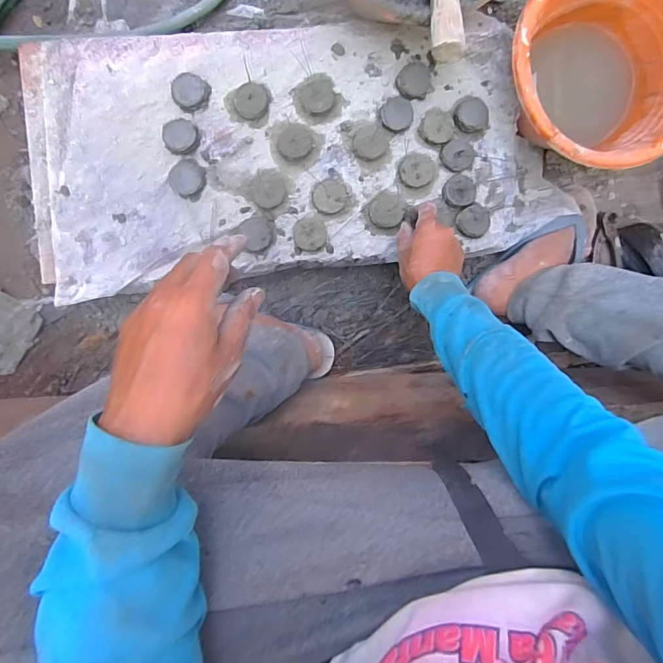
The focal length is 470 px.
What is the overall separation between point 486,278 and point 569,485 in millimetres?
380

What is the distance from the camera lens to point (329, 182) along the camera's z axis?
59.4 cm

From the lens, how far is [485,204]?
633mm

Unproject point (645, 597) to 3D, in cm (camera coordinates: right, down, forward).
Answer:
(17.5, 14.3, 28.3)

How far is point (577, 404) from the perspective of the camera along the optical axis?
375 mm

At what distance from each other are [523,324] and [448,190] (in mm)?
208

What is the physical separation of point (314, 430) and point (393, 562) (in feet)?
0.78

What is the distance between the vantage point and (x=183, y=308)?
11.37 inches

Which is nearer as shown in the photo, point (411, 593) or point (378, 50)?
point (411, 593)

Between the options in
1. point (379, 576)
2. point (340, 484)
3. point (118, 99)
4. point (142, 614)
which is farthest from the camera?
point (118, 99)

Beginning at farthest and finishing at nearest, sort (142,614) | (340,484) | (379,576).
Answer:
(340,484), (379,576), (142,614)

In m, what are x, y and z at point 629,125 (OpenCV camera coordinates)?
(0.410, -0.285, 0.604)

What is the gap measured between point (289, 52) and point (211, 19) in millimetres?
149

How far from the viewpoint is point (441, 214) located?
24.68 inches

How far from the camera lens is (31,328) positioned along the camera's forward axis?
0.67 metres

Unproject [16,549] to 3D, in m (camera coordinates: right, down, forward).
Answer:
(-0.193, 0.129, 0.310)

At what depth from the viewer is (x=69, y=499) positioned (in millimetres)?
287

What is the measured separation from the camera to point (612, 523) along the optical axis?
0.31 m

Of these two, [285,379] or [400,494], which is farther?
[285,379]

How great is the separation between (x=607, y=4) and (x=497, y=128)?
21.0cm

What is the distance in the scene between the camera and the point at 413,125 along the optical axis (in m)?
0.60

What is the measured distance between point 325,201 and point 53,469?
0.41 meters

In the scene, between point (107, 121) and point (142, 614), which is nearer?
point (142, 614)
